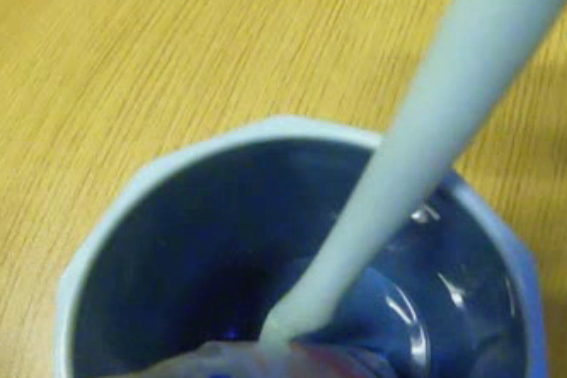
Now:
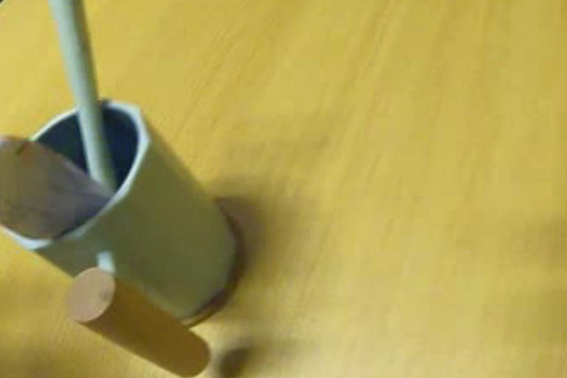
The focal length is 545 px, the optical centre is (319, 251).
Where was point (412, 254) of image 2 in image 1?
hidden
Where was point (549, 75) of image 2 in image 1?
out of view
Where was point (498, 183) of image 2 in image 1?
hidden
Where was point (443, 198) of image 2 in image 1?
hidden
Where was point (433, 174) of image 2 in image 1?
[225, 119]
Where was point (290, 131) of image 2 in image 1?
[66, 48]
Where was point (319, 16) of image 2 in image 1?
out of view
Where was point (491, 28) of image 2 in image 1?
out of view
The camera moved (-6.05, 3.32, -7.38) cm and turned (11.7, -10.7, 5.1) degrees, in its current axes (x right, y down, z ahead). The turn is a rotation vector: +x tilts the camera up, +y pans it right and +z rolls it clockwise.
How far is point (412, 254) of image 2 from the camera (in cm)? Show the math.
In image 1: hidden, so can't triangulate
Estimated depth ≈ 26.4 cm
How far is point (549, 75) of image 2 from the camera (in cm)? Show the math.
In image 1: out of view, so can't triangulate
Estimated depth ≈ 29.3 cm
